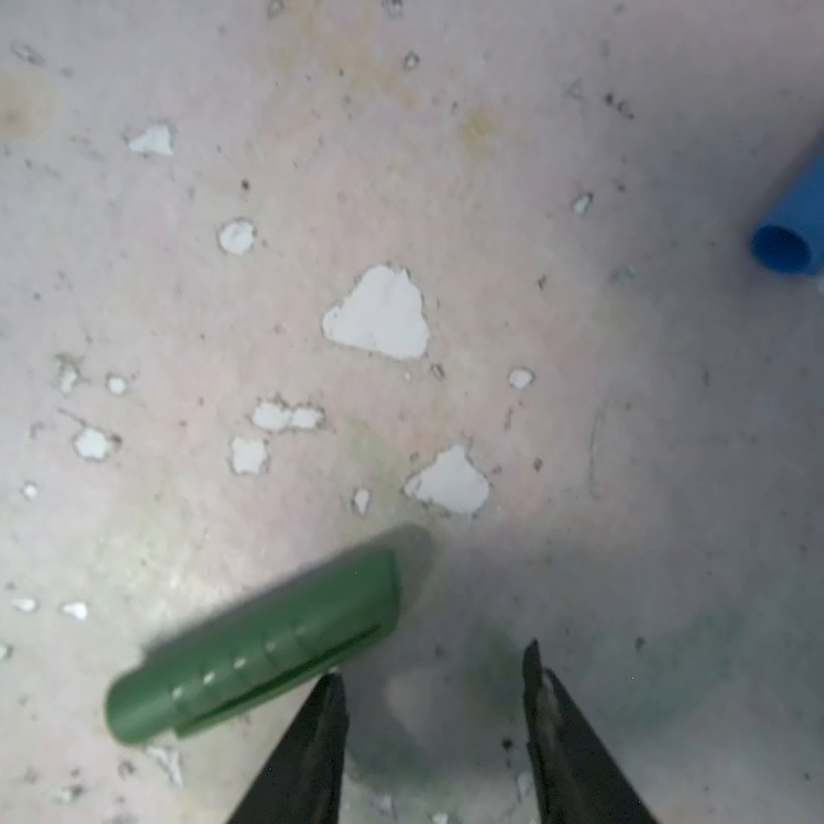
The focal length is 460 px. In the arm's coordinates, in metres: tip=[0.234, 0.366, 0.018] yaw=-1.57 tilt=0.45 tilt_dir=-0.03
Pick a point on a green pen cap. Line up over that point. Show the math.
Green pen cap: at (330, 613)
Spot straight below the gripper: (425, 683)
Offset right in the image ~ -0.018 m
Offset up in the image ~ 0.017 m
Image right, in the arm's axes = (cos(yaw), sin(yaw)) = (cos(-1.57), sin(-1.57)) = (0.001, -1.000)
Image up, in the arm's axes = (-sin(yaw), cos(yaw)) = (1.000, 0.001)
Move = offset right * image right + offset up * image up = -0.018 * (0.001, -1.000) + 0.017 * (1.000, 0.001) = (0.017, 0.018) m
Goal = tip + move = (0.234, 0.366) + (0.017, 0.018) = (0.251, 0.384) m
Length of the move = sqrt(0.017**2 + 0.018**2) = 0.025 m
Lined up before the move (within 0.02 m)? 0.025 >= 0.02, so no
